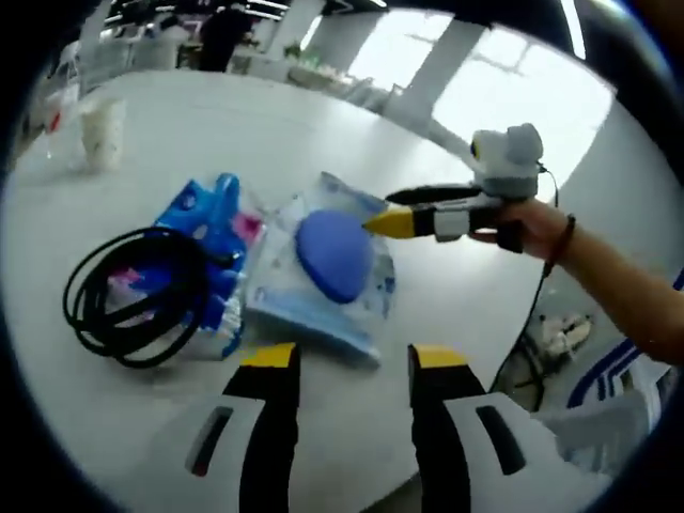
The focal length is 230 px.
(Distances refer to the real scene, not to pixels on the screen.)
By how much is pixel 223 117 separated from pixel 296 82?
3380 mm

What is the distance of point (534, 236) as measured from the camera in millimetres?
175

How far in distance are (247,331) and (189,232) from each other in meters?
0.092

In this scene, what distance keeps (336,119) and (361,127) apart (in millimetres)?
102

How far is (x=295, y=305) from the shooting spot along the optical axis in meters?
0.143

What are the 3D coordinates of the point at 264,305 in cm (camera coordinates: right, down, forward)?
(-5.0, 3.1, 12.2)

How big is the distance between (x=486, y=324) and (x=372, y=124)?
0.826 meters

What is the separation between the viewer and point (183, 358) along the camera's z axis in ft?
0.319

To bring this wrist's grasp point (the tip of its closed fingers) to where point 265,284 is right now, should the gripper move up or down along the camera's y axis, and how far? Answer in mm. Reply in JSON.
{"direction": "up", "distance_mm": 28}

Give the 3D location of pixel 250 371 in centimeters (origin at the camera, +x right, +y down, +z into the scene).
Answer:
(-4.3, 5.1, 8.0)

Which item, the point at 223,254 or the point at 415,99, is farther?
the point at 415,99

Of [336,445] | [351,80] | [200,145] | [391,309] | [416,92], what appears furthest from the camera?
[351,80]

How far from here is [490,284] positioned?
350 millimetres

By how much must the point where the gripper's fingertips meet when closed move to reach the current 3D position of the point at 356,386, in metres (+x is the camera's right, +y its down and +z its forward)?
(0.006, 0.045, 0.016)

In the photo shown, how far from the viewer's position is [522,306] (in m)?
0.372

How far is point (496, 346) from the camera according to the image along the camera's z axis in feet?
0.794

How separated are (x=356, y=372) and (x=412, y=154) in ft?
2.499

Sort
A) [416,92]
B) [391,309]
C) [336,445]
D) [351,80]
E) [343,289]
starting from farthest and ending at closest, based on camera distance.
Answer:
[351,80] → [416,92] → [391,309] → [343,289] → [336,445]

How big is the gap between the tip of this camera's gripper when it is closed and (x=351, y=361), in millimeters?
42

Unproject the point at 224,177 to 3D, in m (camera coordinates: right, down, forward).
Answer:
(-0.098, -0.057, 0.150)

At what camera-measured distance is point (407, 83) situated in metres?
2.477

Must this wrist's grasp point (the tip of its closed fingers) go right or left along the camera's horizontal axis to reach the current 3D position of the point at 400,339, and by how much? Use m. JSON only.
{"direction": "right", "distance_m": 0.046}

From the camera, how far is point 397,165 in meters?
0.537

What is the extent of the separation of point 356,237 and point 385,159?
367 mm

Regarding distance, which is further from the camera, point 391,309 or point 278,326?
point 391,309

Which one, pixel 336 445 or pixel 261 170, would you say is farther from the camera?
pixel 261 170

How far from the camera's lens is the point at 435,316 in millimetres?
228
